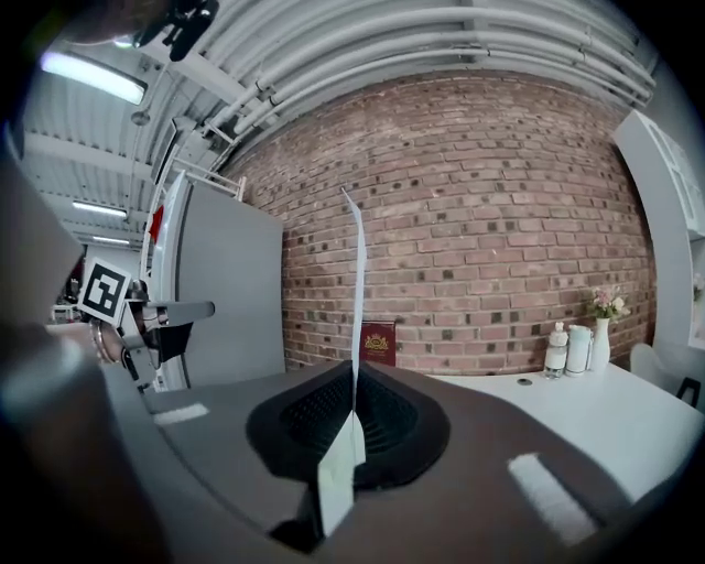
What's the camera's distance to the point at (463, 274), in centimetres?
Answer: About 55.8 cm.
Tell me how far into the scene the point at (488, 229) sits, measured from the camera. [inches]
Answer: 20.5 in or so.
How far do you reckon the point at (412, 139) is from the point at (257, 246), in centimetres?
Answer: Around 90.4 cm.
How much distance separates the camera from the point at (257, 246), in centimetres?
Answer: 69.5 cm or so.
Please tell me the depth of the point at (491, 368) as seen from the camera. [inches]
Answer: It's roughly 19.1 in from the lens.
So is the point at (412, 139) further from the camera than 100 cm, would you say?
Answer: nope
